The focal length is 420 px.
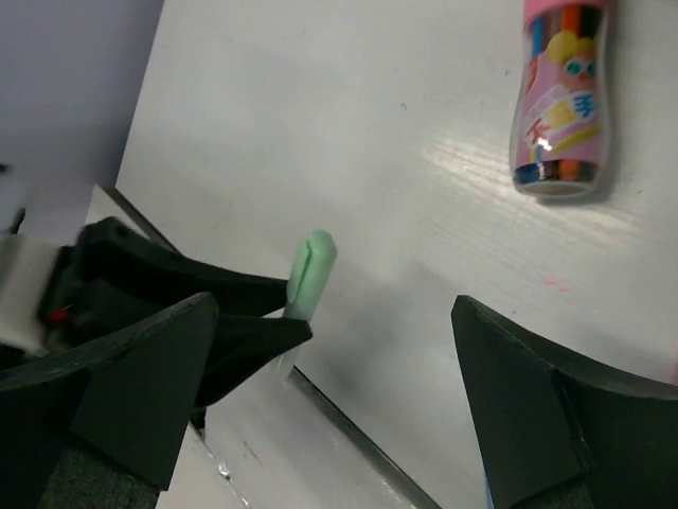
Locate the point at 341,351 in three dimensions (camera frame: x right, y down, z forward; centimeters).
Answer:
(-0.5, 8.2, 34.2)

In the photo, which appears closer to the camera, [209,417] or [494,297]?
[494,297]

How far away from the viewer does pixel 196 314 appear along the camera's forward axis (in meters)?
0.132

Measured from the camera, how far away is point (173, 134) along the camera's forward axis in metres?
0.523

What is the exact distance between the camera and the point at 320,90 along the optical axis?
37.1cm

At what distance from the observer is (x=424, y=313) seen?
297 millimetres

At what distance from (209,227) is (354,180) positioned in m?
0.204

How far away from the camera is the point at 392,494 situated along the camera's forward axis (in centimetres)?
30.4

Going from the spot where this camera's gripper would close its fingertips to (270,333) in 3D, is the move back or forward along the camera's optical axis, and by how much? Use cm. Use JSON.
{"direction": "forward", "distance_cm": 8.3}

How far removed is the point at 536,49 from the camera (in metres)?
0.223

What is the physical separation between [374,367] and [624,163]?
213 mm

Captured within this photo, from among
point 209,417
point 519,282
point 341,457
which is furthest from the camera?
point 209,417

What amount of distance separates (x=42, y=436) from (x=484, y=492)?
272 millimetres

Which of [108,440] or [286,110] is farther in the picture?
[286,110]

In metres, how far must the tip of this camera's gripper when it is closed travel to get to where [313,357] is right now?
0.225

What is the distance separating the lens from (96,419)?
0.266ft

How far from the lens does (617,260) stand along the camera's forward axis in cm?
22.7

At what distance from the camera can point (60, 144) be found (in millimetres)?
579

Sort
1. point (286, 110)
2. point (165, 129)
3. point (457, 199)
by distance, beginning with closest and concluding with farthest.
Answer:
point (457, 199)
point (286, 110)
point (165, 129)

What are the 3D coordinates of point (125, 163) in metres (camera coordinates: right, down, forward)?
(-0.324, -0.127, 0.600)

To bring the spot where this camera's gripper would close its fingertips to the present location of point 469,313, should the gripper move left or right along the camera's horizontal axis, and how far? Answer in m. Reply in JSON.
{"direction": "right", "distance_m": 0.044}

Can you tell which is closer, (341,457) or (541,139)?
(541,139)

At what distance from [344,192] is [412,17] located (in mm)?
143

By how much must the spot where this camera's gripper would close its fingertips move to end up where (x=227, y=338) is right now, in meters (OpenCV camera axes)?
(-0.059, 0.028, 0.073)

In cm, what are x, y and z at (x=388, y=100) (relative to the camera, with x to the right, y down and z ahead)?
(3.1, -11.9, 32.6)

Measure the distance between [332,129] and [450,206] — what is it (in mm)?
133

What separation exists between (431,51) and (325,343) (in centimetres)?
24.3
